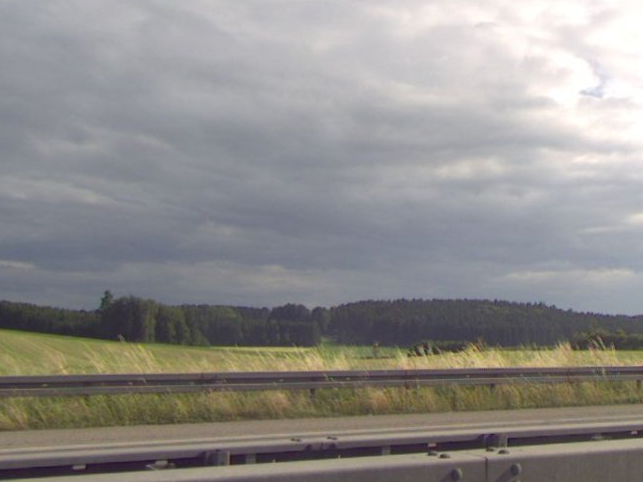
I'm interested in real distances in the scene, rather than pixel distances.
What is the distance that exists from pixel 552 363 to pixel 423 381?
331 centimetres

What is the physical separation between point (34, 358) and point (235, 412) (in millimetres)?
3375

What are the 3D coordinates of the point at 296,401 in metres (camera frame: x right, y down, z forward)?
(-0.41, 2.67, 16.86)

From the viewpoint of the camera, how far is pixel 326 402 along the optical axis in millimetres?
17140

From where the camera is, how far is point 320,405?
668 inches

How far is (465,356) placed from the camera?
787 inches

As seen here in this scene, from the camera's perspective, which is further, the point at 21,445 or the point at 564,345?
the point at 564,345

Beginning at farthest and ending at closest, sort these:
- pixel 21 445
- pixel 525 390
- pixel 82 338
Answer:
pixel 525 390 > pixel 82 338 > pixel 21 445

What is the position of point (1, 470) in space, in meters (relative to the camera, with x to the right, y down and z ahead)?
(-3.26, 2.27, 10.16)

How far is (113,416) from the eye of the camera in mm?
15252

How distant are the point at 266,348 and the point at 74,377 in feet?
13.8

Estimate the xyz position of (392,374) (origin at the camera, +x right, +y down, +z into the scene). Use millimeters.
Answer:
(1347, 2388, 18077)

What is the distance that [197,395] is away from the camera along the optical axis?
53.6 feet

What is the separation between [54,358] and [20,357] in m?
0.68

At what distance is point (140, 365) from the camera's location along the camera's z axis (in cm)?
1599

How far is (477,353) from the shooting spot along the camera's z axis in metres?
20.4

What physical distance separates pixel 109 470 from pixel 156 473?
534mm

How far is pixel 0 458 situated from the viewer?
11.0 m

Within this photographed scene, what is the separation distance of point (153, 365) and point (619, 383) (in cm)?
1040

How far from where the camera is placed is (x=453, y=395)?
18378mm

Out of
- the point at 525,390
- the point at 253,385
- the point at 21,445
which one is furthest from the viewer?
the point at 525,390

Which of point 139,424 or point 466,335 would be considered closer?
point 139,424

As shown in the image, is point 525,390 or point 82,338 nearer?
point 82,338
